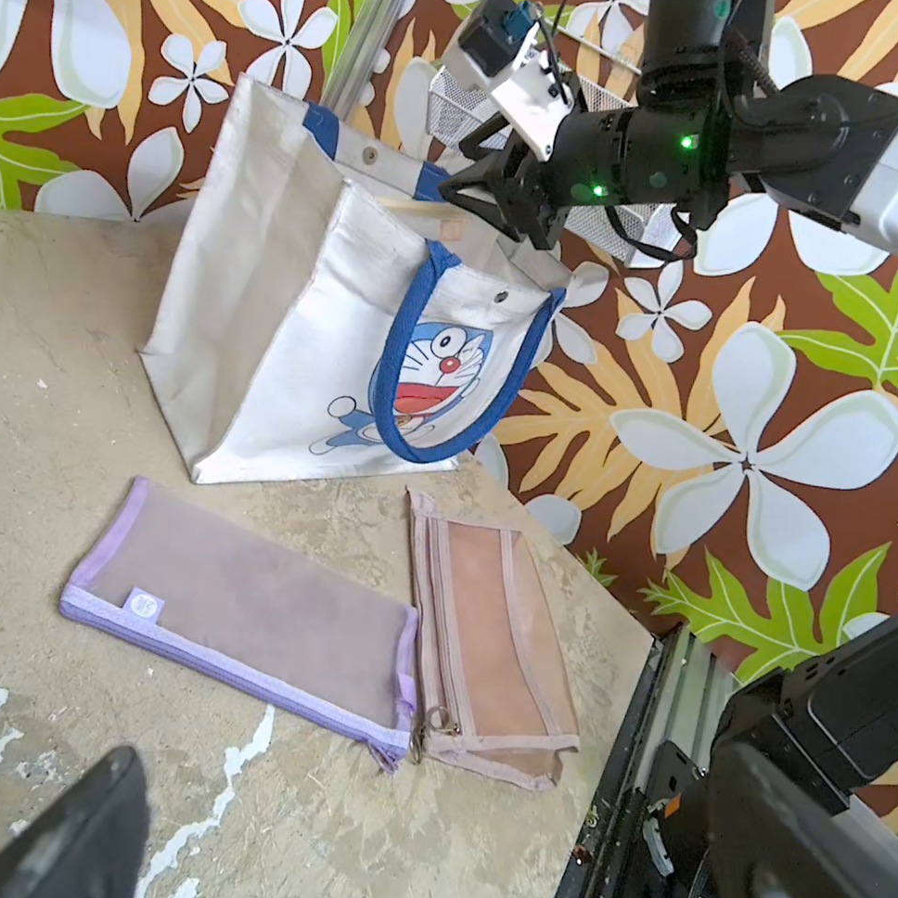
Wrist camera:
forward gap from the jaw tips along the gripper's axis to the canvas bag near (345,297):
35.9 centimetres
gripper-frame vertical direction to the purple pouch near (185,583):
down
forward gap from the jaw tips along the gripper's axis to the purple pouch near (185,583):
25.4 centimetres
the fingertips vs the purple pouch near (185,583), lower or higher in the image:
lower
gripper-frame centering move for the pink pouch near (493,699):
4.5 centimetres to the right; 27.4 centimetres down
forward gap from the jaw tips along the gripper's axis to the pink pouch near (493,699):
25.5 centimetres
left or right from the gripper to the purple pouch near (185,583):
left
